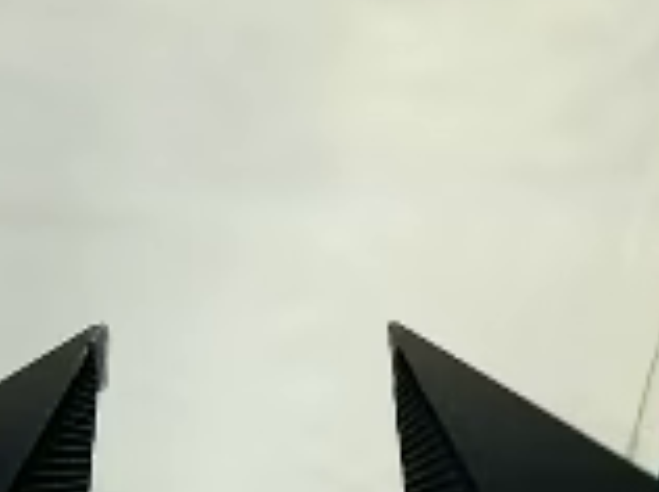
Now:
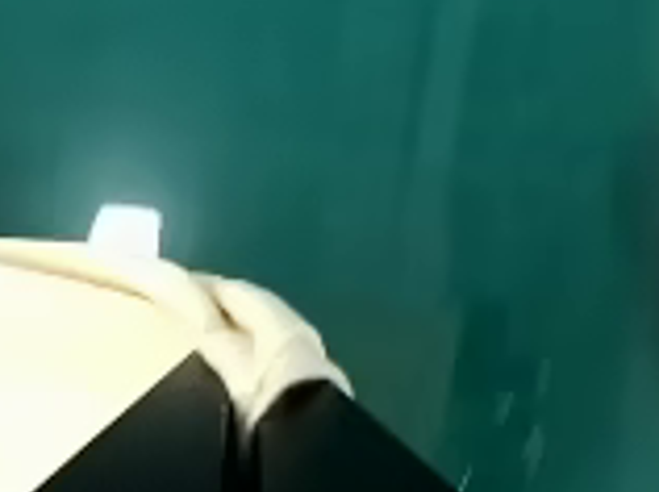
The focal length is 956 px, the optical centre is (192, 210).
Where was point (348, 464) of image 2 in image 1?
on the gripper
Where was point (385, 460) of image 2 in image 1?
on the gripper
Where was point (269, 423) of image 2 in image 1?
on the gripper
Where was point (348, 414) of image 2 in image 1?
on the gripper
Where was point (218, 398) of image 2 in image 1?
on the gripper
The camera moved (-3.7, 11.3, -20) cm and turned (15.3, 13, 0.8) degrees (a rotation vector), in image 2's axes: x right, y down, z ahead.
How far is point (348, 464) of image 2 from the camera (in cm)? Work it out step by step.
Same point in image 1: it moves with the camera, so can't triangulate
Estimated depth ≈ 11.2 cm
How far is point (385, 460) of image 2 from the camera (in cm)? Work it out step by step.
Same point in image 1: it moves with the camera, so can't triangulate
Estimated depth ≈ 11.3 cm
